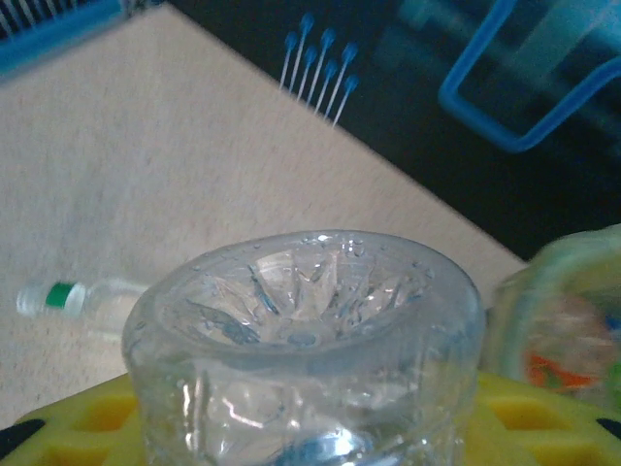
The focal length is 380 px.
**Question:** Is point (365, 121) or point (551, 66) the nearer one?
Options: point (551, 66) | point (365, 121)
**Answer:** point (551, 66)

**Question:** Estimate how far from the lens point (235, 35) is.
Options: 610 mm | 985 mm
**Answer:** 610 mm

**Question:** Range to point (135, 69)?
Options: 1170 mm | 141 mm | 285 mm | 578 mm
**Answer:** 578 mm

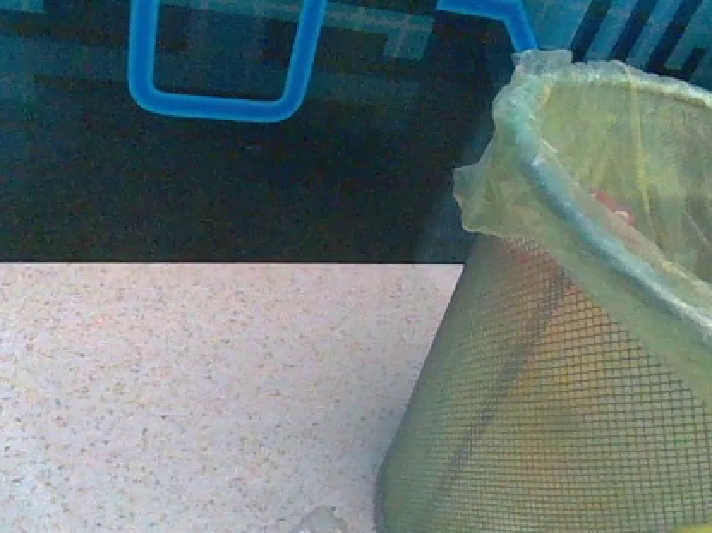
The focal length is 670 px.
**Question:** Is point (172, 484) or point (138, 199) the nearer one?
Options: point (138, 199) | point (172, 484)
**Answer:** point (172, 484)

**Question:** Estimate how far from the lens point (283, 175) is.
Options: 565 mm | 1467 mm | 910 mm
**Answer:** 565 mm

**Question:** Range to point (524, 228)?
Options: 513 mm | 139 mm | 267 mm
**Answer:** 267 mm

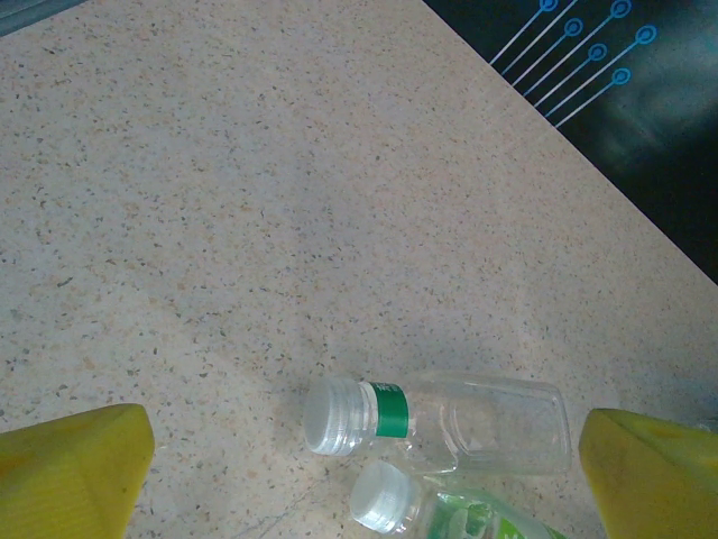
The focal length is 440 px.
**Question:** Is point (433, 454) or point (334, 180) the nearer one?
Options: point (334, 180) | point (433, 454)
**Answer:** point (433, 454)

**Question:** Estimate how far from the lens point (82, 221) is.
Options: 241 mm | 150 mm | 93 mm | 388 mm
**Answer:** 241 mm

**Question:** Range to point (220, 501)?
Options: 223 mm | 154 mm | 107 mm
**Answer:** 223 mm

